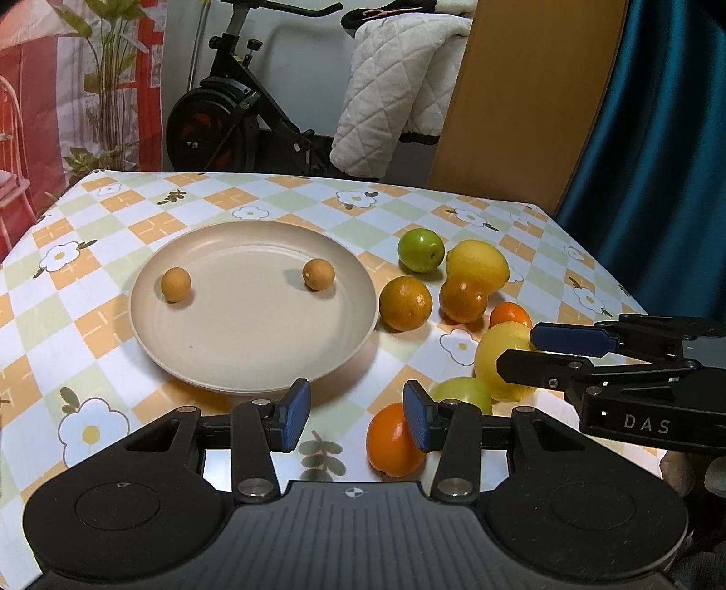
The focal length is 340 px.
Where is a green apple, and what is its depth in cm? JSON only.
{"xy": [421, 249], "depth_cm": 33.5}
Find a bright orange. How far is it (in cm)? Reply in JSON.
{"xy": [393, 442], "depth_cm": 17.7}
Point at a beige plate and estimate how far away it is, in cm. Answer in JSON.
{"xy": [182, 358], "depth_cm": 21.3}
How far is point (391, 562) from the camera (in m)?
0.041
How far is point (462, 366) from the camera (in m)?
0.274
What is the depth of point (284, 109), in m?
1.339
